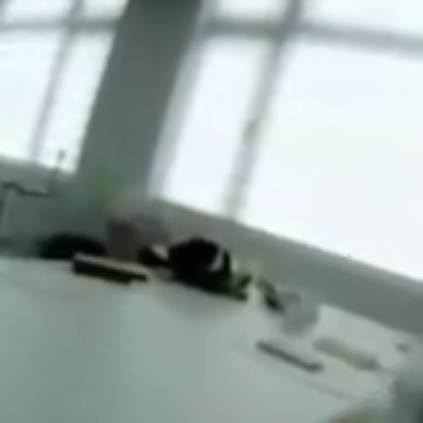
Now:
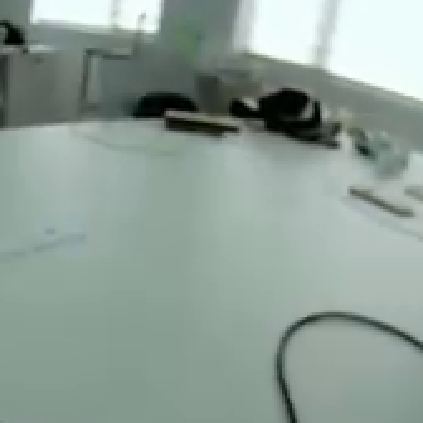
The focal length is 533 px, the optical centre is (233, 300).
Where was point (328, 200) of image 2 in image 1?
[235, 354]
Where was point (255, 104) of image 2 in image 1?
[164, 253]
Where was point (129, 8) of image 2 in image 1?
[49, 145]
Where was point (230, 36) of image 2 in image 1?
[145, 181]
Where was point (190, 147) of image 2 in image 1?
[96, 293]
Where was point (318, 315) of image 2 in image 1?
out of view
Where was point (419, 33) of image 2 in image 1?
[331, 185]
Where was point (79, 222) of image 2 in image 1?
out of view
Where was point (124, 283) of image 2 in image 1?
out of view
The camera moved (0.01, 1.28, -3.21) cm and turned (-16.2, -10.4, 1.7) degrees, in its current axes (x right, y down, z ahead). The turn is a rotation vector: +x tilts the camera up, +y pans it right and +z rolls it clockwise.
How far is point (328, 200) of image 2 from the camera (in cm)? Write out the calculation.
In image 1: (235, 354)
Lens distortion: small
Corrected for the turn = (235, 354) rotated by (16.2, 10.4, -1.7) degrees = (334, 200)
Shift in x = 334 - 328 = 6 px, too small to triangulate
Estimated depth ≈ 107.5 cm
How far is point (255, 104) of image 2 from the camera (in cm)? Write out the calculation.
In image 1: (164, 253)
Lens distortion: too large to triangulate
Estimated depth ≈ 166.2 cm
